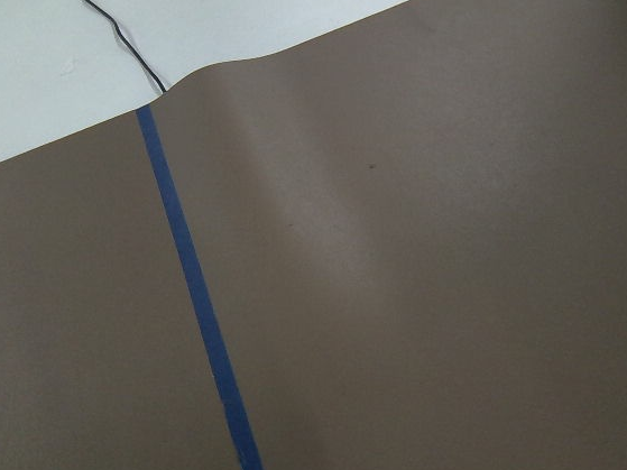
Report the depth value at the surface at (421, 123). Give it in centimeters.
32.0
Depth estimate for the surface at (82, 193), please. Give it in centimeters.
33.5
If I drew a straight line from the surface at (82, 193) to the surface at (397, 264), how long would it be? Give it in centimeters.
20.3
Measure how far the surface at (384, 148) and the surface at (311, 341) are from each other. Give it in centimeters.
12.5
